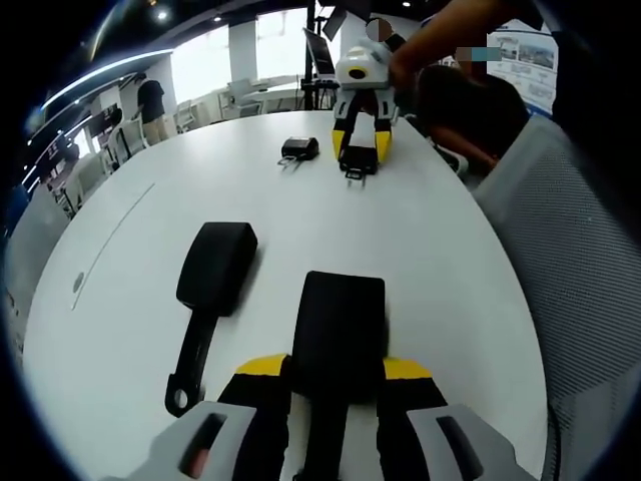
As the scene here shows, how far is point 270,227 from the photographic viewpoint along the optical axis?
0.195m

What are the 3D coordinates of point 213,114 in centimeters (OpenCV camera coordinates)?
(-251.5, -305.3, 329.0)

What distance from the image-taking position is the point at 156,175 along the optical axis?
0.313 meters

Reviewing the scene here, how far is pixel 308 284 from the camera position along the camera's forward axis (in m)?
0.122

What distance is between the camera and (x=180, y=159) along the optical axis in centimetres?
35.2

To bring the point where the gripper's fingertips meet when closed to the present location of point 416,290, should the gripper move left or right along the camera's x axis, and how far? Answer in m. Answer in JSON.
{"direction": "right", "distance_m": 0.062}

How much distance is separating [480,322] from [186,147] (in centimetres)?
66.2

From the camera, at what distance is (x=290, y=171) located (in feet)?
0.875

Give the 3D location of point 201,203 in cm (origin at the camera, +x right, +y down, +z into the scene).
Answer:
(-16.4, -6.7, 22.8)

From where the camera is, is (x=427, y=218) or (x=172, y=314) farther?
(x=427, y=218)

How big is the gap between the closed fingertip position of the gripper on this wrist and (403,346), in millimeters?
45

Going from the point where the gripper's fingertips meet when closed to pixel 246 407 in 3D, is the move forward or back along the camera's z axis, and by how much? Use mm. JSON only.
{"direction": "back", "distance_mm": 61}

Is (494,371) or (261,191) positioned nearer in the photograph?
(494,371)

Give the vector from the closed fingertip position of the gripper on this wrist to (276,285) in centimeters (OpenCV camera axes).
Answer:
(-4.4, -3.7, 3.9)

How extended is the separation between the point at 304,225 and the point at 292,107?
2.654 metres

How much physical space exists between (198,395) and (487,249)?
0.283 meters

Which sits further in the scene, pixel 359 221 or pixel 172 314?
pixel 359 221

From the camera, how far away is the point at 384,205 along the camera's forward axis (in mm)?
217

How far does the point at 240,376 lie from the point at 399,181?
263 millimetres

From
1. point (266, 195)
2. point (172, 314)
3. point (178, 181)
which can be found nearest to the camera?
point (172, 314)

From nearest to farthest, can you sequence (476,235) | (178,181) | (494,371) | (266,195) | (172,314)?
(494,371), (172,314), (476,235), (266,195), (178,181)

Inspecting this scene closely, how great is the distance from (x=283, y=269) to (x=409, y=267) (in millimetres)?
101

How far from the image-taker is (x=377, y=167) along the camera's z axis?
0.267 metres

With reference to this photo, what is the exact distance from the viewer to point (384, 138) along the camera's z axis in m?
0.255

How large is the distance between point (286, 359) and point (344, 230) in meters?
0.124

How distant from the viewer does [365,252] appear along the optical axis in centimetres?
17.6

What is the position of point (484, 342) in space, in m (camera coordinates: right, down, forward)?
(0.116, 0.065, 0.120)
